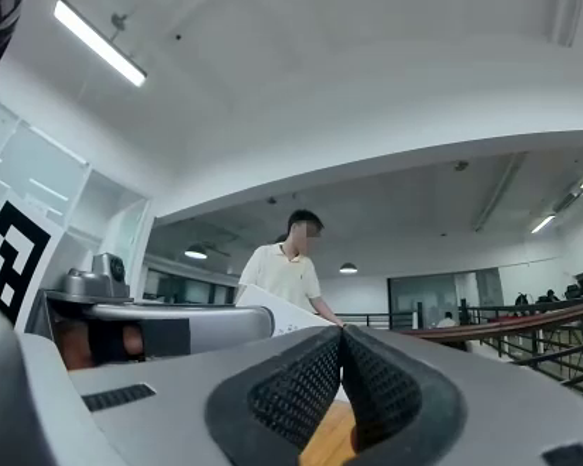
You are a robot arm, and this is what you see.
Measured from the camera, the point at (521,96) is 0.92 m away.
Ranking the point at (363,27) and the point at (503,123) by depth, the farther comes out as the point at (363,27).
Between the point at (233,136) and the point at (446,202), the more distant from the lens is the point at (446,202).
The distance between the lens and the point at (503,271) is 4.30 m.
